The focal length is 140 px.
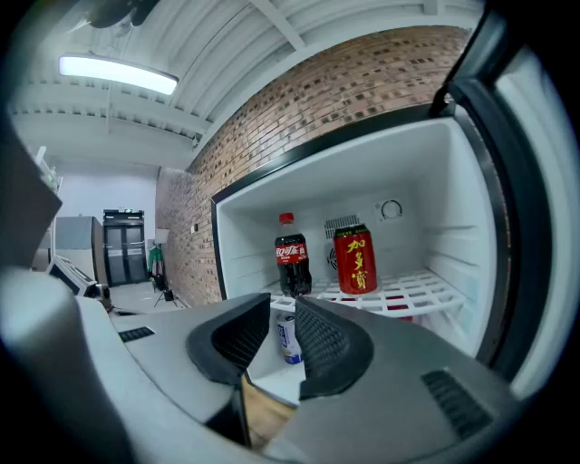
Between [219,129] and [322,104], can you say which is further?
[219,129]

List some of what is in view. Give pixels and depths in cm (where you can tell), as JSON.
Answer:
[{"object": "cola bottle", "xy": [293, 257], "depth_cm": 23.7}, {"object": "small blue-and-white can", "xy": [288, 337], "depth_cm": 26.3}, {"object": "red can", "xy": [354, 259], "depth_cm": 19.2}, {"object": "white wire shelf", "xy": [409, 291]}]

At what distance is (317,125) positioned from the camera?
64.9 cm

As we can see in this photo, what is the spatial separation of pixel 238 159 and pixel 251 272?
1059 mm

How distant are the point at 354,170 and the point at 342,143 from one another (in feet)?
0.20

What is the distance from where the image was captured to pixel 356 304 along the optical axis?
0.557 ft

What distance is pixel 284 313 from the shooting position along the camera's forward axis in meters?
0.31

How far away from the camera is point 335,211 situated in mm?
333

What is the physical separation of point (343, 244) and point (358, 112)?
2.423ft

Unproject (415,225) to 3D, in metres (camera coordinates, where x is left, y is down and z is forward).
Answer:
(-0.271, -0.008, 0.233)

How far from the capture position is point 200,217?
4.814ft

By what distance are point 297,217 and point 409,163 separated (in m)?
0.28

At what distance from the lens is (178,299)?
2.44 m

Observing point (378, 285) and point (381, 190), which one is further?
point (381, 190)

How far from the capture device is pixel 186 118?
1.19 meters

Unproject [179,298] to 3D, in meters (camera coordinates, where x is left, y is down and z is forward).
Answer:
(2.514, 1.594, 2.435)

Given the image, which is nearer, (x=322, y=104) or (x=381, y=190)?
(x=381, y=190)

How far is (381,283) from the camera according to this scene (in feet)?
0.74
